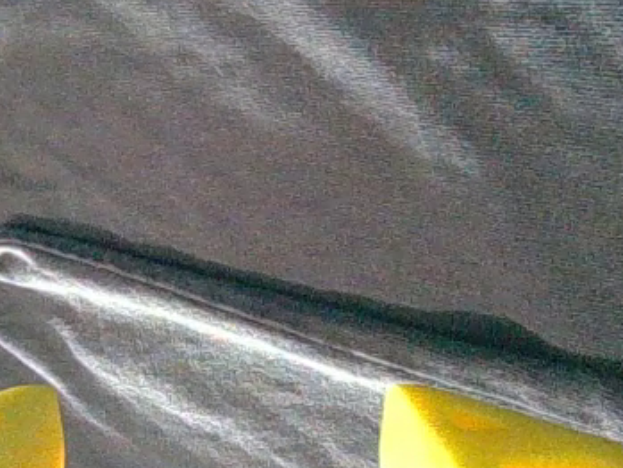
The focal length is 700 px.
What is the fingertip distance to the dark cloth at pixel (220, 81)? 10.9cm
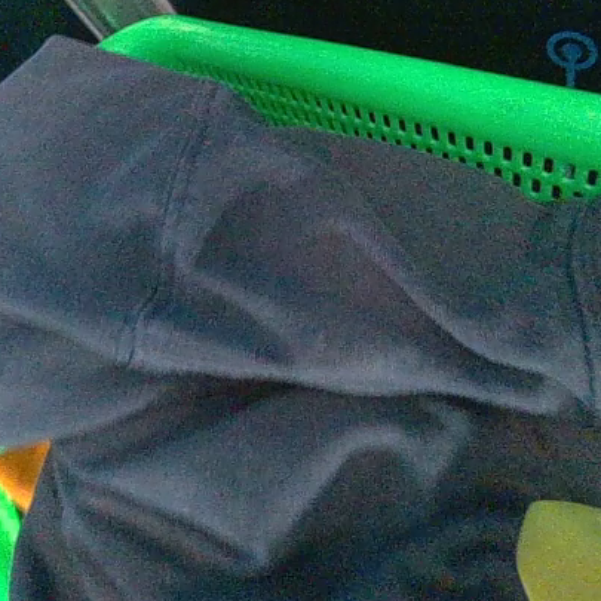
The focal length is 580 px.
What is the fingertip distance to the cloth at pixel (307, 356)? 6.4cm
